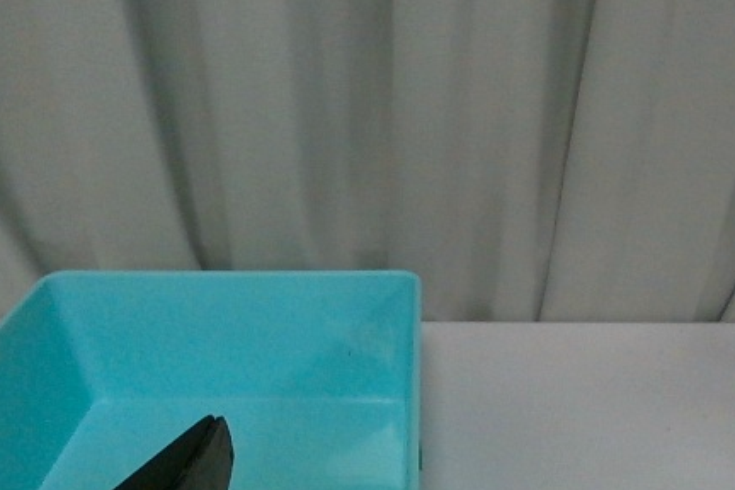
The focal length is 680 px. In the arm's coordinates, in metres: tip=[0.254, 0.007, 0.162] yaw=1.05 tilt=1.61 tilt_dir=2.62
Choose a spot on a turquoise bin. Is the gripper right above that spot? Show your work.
Turquoise bin: pixel (228, 276)
Spot straight below the gripper: below the image
Gap right in the image ≈ -0.133 m
Gap up in the image ≈ 0.305 m
Image right, in the arm's axes = (cos(yaw), sin(yaw)) = (cos(1.05), sin(1.05)) = (0.498, 0.867)
Image up, in the arm's axes = (-sin(yaw), cos(yaw)) = (-0.867, 0.498)
Move = gap right × image right + gap up × image up = -0.133 × (0.498, 0.867) + 0.305 × (-0.867, 0.498) = (-0.331, 0.037) m
New position = tip + move = (0.254, 0.007) + (-0.331, 0.037) = (-0.077, 0.044) m
Distance to move = √((-0.331)² + 0.037²) = 0.333 m
Lined up (within 0.02 m)? 0.333 ≥ 0.02, so no
